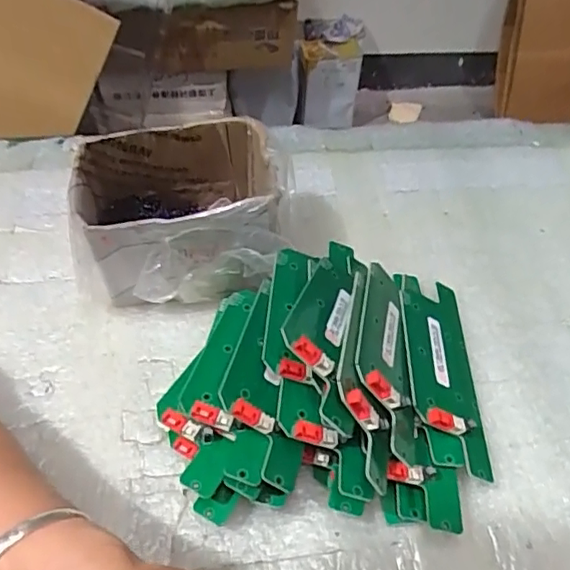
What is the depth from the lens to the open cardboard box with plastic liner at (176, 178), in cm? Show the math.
Edges: (67, 200), (279, 200)
True span across the view ≈ 14.3 cm
Span in the image = 279 − 67 = 212 px
Focal length ≈ 560 px
Depth = focal length × true span ÷ span in the image = 560 × 14.3 ÷ 212 = 37.8 cm
